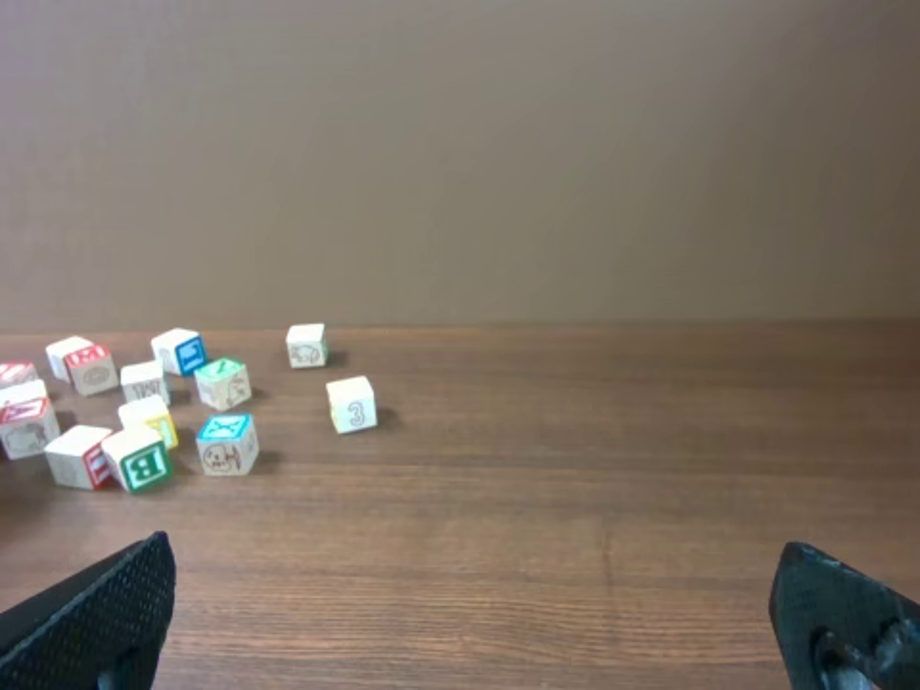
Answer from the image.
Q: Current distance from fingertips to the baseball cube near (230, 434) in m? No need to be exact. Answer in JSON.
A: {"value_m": 0.36}
